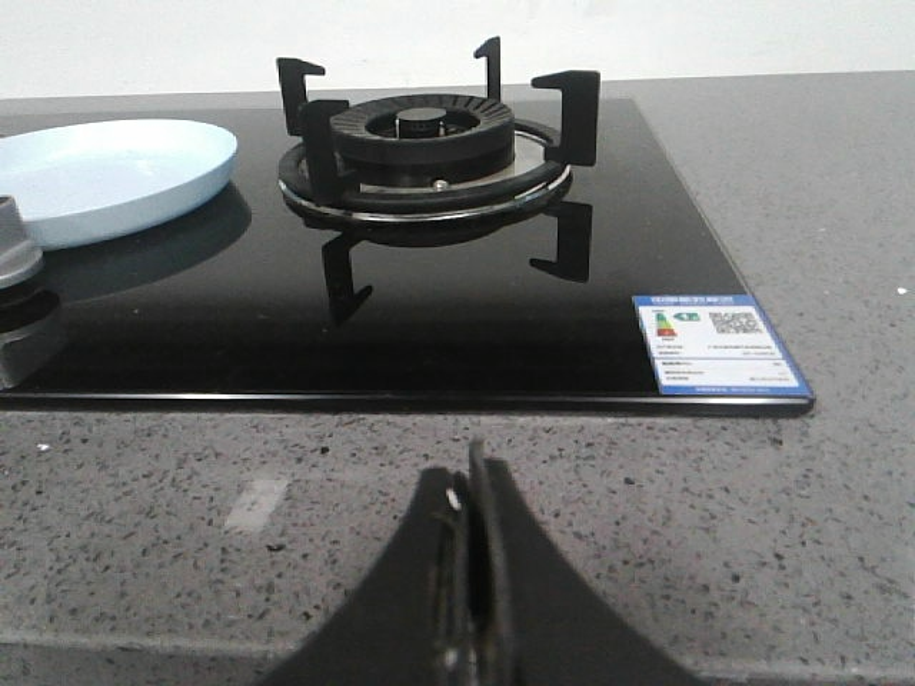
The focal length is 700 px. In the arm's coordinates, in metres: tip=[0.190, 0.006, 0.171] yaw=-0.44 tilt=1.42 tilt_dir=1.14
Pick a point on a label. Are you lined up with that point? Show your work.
Label: pixel (718, 345)
Spot straight below the gripper: below the picture
Gap right in the picture ≈ 0.087 m
Gap up in the picture ≈ 0.129 m
Picture right, in the arm's axes = (cos(yaw), sin(yaw)) = (cos(-0.44), sin(-0.44)) = (0.905, -0.426)
Picture up, in the arm's axes = (-sin(yaw), cos(yaw)) = (0.426, 0.905)
Move = gap right × picture right + gap up × picture up = 0.087 × (0.905, -0.426) + 0.129 × (0.426, 0.905) = (0.134, 0.080) m
Target = tip + move = (0.190, 0.006) + (0.134, 0.080) = (0.324, 0.086) m
Length of the move = √(0.134² + 0.080²) = 0.156 m
Lined up (within 0.02 m)? 0.156 ≥ 0.02, so no
